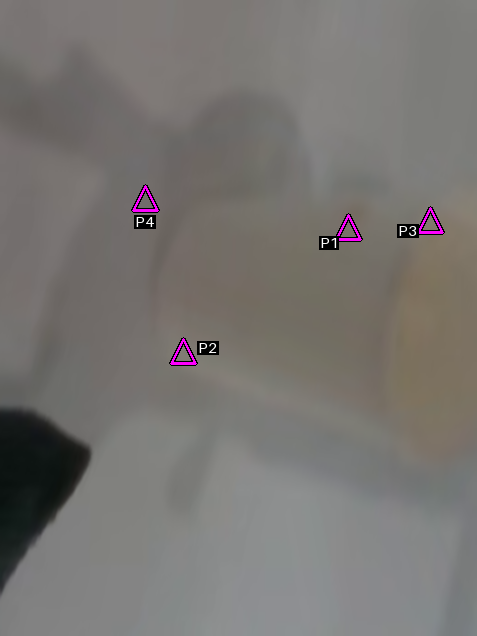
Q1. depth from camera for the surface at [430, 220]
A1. 10.8 inches

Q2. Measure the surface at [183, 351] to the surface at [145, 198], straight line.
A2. 1.9 inches

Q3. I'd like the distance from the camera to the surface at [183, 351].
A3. 12.8 inches

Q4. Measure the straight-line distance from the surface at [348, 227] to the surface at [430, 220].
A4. 0.8 inches

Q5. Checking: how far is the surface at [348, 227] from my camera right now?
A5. 11.0 inches

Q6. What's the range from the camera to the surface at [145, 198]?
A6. 12.0 inches

